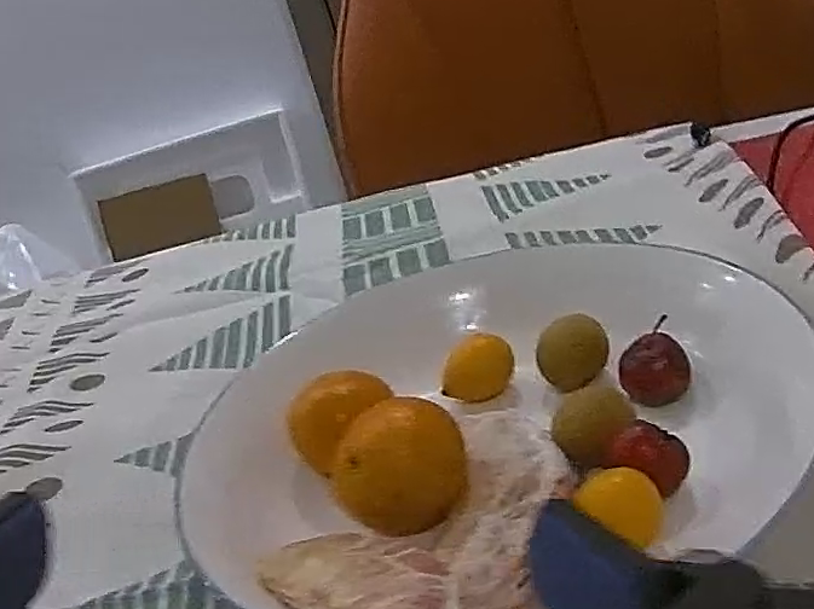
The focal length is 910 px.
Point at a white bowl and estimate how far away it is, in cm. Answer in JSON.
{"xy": [752, 418], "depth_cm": 24.5}
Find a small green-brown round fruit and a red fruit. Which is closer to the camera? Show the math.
Small green-brown round fruit: pixel (571, 352), depth ≈ 30.6 cm
Red fruit: pixel (652, 451), depth ≈ 23.9 cm
Comparison: 23.9 < 30.6
Closer: red fruit
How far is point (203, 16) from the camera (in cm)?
169.9
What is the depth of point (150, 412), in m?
0.402
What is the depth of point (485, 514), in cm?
24.8
